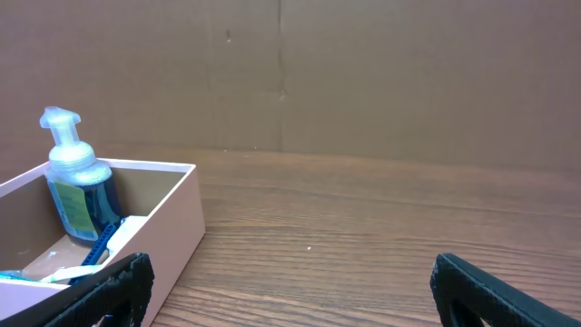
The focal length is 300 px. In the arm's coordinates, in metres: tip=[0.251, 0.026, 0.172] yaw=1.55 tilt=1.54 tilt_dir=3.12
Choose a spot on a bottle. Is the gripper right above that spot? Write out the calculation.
Bottle: pixel (79, 176)
Spot straight below the gripper: below the picture
Error right in the picture: about -0.235 m
Error up in the picture: about 0.214 m
Picture right, in the arm's axes = (cos(yaw), sin(yaw)) = (cos(1.55), sin(1.55)) = (0.021, 1.000)
Picture up, in the arm's axes = (-sin(yaw), cos(yaw)) = (-1.000, 0.021)
Move = error right * picture right + error up * picture up = -0.235 * (0.021, 1.000) + 0.214 * (-1.000, 0.021) = (-0.219, -0.231) m
Target = tip + move = (0.251, 0.026) + (-0.219, -0.231) = (0.032, -0.205) m
Distance to move = sqrt((-0.219)^2 + (-0.231)^2) = 0.318 m
Lined up (within 0.02 m)? 0.318 >= 0.02, so no
